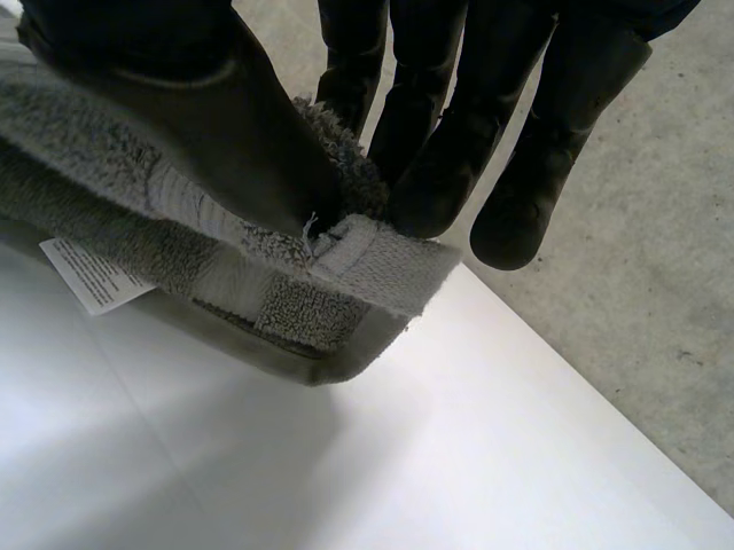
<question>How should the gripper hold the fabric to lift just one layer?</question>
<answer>Pinch only the top layer's corner gently.</answer>
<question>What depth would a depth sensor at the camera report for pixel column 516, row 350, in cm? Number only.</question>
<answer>51.7</answer>
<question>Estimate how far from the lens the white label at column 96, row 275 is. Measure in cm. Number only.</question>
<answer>22.3</answer>
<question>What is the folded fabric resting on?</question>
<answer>The folded fabric is on a smooth white surface.</answer>
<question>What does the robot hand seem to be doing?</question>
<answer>It seems to be grasping the corner of a folded cloth, perhaps to lift or unfold it.</answer>
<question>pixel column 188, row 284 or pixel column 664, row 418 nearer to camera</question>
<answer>pixel column 188, row 284</answer>
